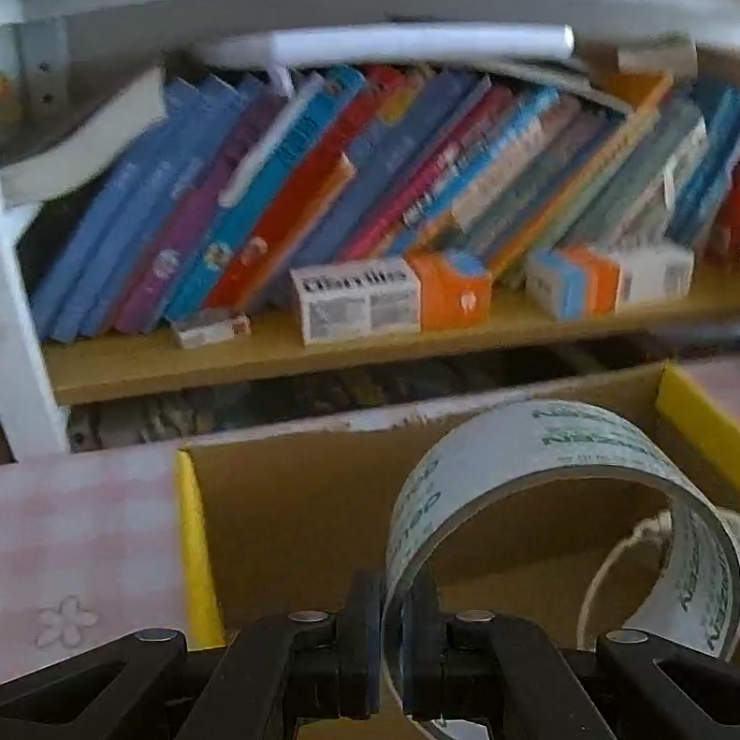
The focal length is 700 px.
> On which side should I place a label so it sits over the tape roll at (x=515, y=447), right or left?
right
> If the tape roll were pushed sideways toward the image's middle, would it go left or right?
left
